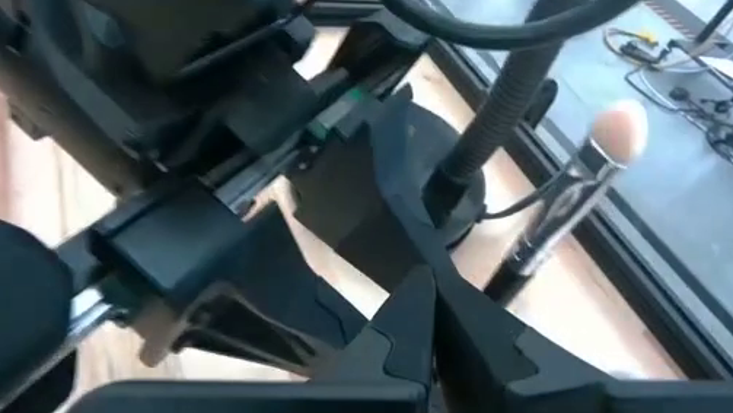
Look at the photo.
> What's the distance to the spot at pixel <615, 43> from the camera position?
2.83 meters
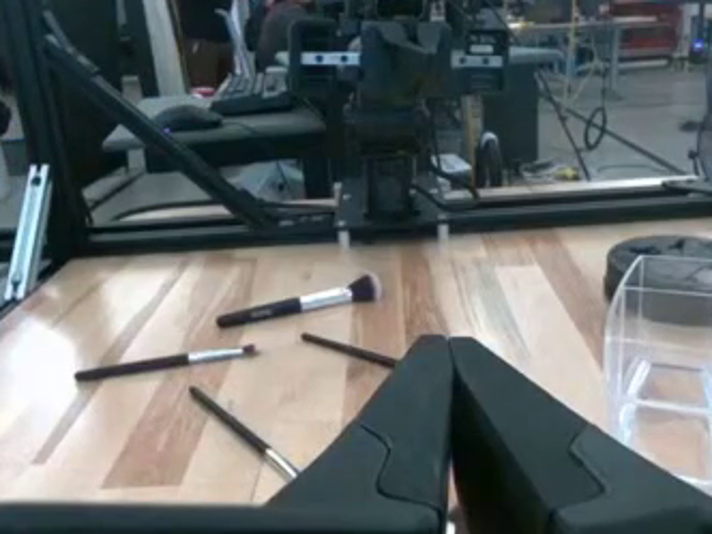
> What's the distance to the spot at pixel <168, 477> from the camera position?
0.40 meters
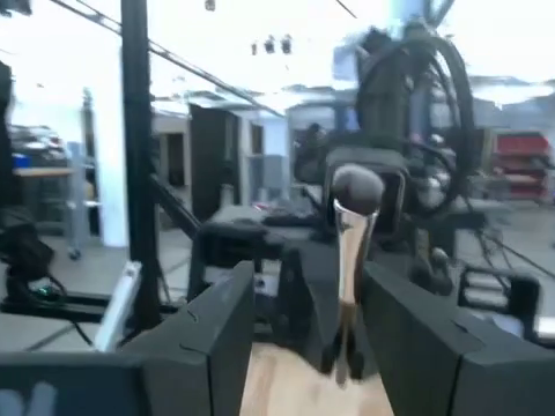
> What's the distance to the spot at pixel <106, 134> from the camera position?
4.02 meters
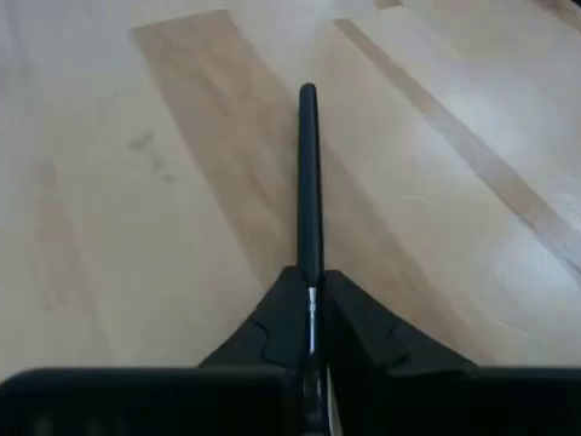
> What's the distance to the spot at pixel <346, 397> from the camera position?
0.08 meters
